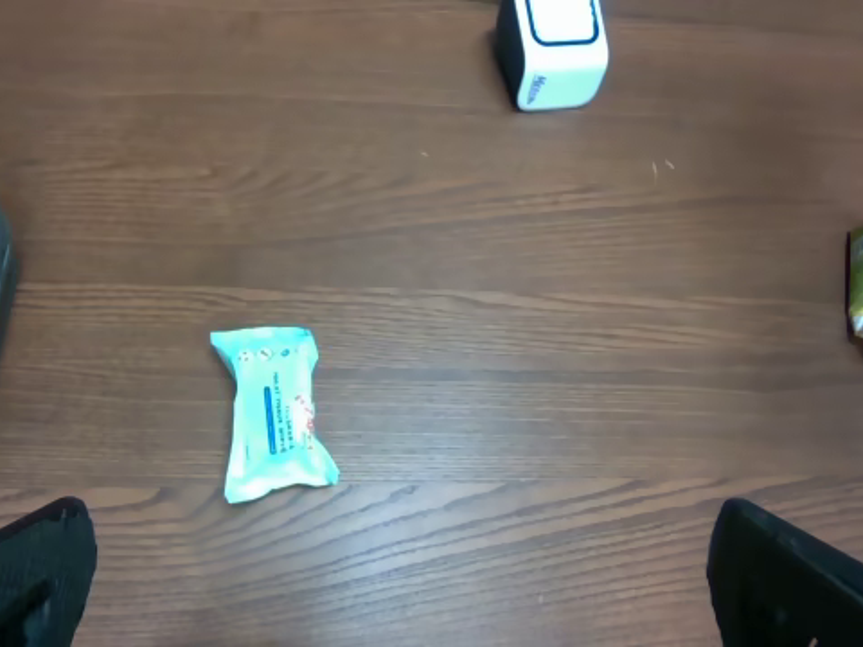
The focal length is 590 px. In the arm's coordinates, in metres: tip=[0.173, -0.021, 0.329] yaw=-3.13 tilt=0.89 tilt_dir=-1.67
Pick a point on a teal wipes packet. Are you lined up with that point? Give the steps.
Teal wipes packet: pixel (279, 459)
Spot straight below the gripper: (319, 577)
Error right in the image ≈ -0.032 m
Error up in the image ≈ 0.073 m
Image right, in the arm's axes = (cos(yaw), sin(yaw)) = (cos(-3.13), sin(-3.13)) = (-1.000, -0.012)
Image up, in the arm's axes = (-sin(yaw), cos(yaw)) = (0.012, -1.000)
Move = error right * image right + error up * image up = -0.032 * (-1.000, -0.012) + 0.073 * (0.012, -1.000) = (0.033, -0.073) m
Goal = tip + move = (0.173, -0.021) + (0.033, -0.073) = (0.206, -0.094) m
Distance to move = sqrt(0.033^2 + (-0.073)^2) = 0.080 m
Lined up (within 0.02 m)? 0.080 >= 0.02, so no
